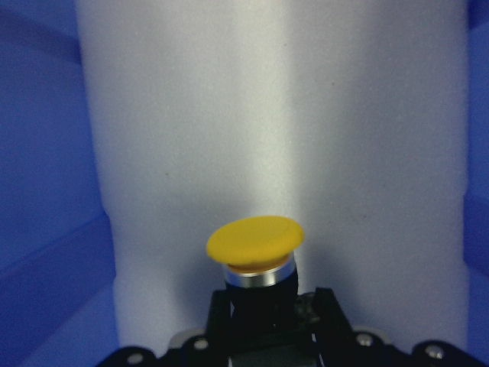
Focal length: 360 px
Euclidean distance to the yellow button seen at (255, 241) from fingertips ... 1.5 inches
